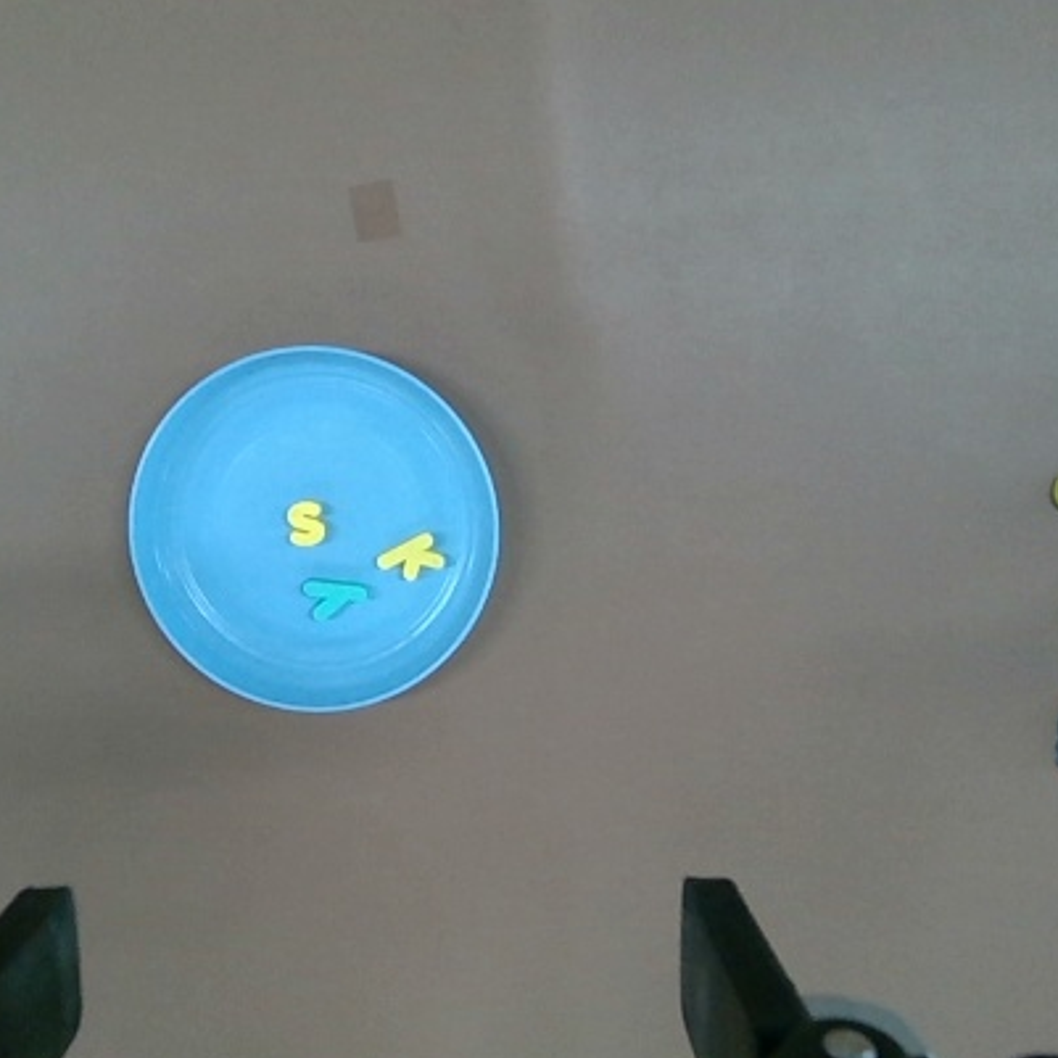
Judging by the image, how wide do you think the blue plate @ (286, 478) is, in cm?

19.7 cm

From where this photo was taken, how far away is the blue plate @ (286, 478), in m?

0.560 m

